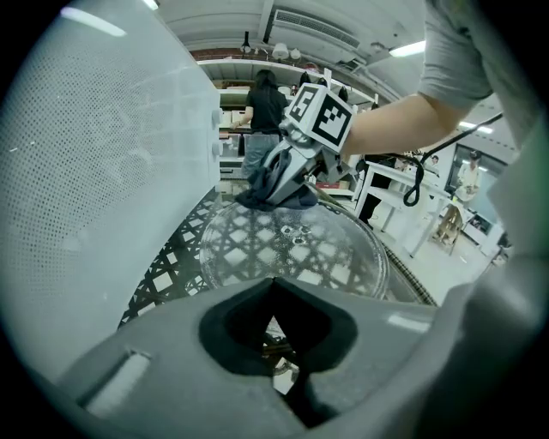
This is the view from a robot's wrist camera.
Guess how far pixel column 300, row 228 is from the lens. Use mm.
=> 220 mm
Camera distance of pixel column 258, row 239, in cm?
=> 19 cm
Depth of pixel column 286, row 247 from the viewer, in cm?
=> 18 cm
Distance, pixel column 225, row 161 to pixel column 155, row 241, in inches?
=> 65 in
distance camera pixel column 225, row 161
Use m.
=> 1.51 m
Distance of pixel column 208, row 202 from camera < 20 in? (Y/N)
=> Y
